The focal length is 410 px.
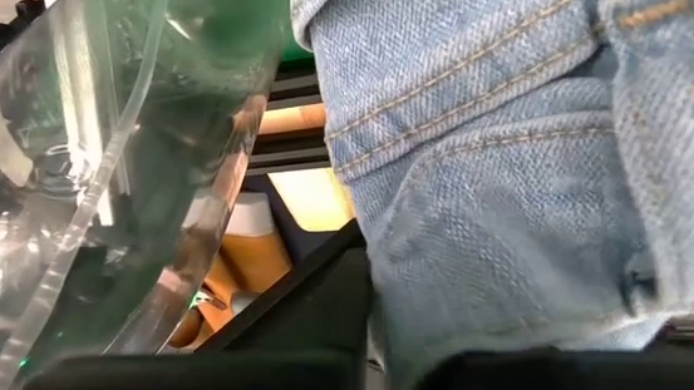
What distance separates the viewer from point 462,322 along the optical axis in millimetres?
65

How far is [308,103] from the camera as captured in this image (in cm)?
23.5

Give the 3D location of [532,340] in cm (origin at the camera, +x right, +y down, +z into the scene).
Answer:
(2.7, 2.1, 5.9)

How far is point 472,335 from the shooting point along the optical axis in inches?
2.42

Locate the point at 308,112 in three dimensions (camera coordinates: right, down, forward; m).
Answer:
(-0.025, -0.052, 0.258)

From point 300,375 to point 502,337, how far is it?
0.036m

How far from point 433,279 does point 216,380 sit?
0.047m

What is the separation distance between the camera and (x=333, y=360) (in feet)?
0.121

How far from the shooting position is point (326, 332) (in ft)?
0.199

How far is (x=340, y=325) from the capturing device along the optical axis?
0.063 meters

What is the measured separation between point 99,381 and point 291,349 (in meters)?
0.026

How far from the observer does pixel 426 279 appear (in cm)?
7.5

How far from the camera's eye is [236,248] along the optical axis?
78.5 centimetres

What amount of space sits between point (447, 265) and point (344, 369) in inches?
1.38

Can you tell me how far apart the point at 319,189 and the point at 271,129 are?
0.076m

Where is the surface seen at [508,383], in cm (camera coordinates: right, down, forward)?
(2.0, 2.3, 4.9)

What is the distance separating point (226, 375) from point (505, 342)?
0.040 metres

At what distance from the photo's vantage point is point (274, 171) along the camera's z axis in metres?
0.279
